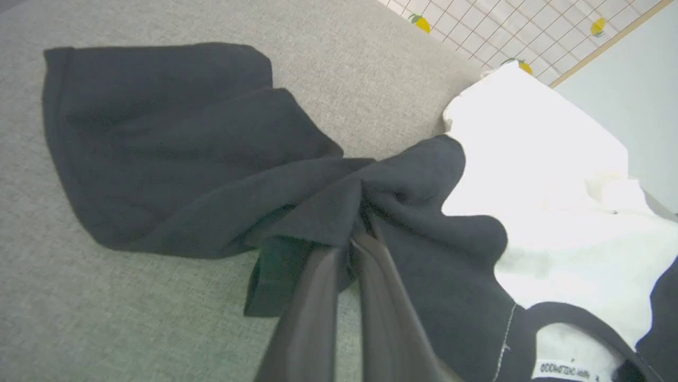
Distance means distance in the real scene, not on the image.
straight-line distance the spot at (x=475, y=43) to the spot at (x=174, y=321): 92.5 centimetres
distance from camera to the spot at (x=515, y=118): 25.7 centimetres
Distance (the spot at (x=439, y=112), the spot at (x=515, y=118)): 8.8 centimetres
depth difference (the spot at (x=514, y=353) farther than the spot at (x=174, y=321)): 4.9 centimetres
depth of the spot at (x=550, y=197): 24.0 centimetres
viewer distance to the spot at (x=475, y=43): 75.1 centimetres
